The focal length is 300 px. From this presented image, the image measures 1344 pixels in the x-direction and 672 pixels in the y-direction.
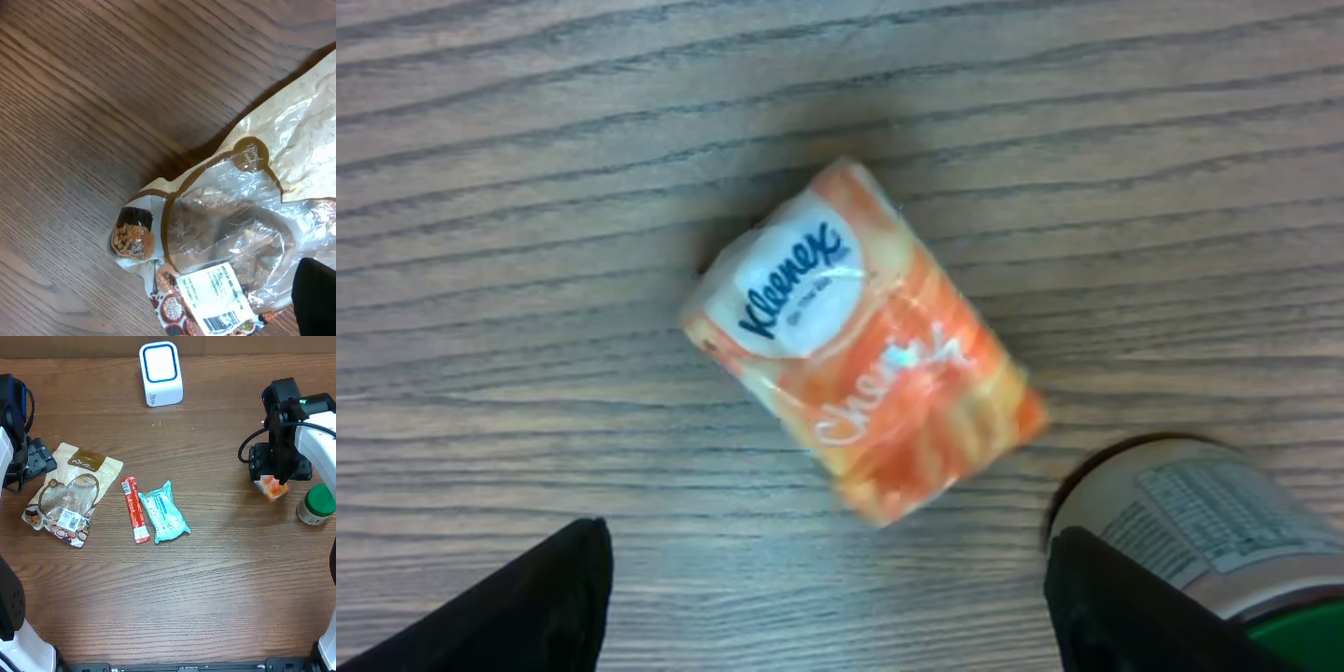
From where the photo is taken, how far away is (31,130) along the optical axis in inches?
9.01

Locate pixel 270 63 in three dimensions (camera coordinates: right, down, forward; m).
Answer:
(0.066, -0.068, 0.209)

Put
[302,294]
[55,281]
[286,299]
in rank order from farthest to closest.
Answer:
[55,281] > [286,299] > [302,294]

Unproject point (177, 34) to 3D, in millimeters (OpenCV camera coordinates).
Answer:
(5, -90, 208)

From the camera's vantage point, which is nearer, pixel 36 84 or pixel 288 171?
pixel 288 171

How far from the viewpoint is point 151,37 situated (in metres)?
0.210

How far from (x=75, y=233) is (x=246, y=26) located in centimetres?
19.9

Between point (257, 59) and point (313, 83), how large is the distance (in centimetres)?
3.8

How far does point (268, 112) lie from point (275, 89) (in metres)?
0.023

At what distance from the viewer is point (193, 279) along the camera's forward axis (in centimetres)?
21.5

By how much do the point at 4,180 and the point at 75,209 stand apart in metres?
0.065

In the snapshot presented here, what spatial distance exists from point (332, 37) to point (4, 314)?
346 millimetres

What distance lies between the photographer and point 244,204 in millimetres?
207

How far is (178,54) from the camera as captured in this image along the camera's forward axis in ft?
0.692

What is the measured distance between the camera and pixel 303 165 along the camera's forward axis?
0.641 feet

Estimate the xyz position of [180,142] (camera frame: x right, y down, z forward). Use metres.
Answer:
(0.008, -0.019, 0.223)

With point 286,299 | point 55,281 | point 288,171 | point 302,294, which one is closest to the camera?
point 302,294

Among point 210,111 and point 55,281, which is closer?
point 210,111

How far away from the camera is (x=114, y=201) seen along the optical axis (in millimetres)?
236

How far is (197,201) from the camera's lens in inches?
8.15

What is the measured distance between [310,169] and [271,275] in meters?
0.076

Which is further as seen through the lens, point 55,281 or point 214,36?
point 55,281

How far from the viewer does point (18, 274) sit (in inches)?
10.12
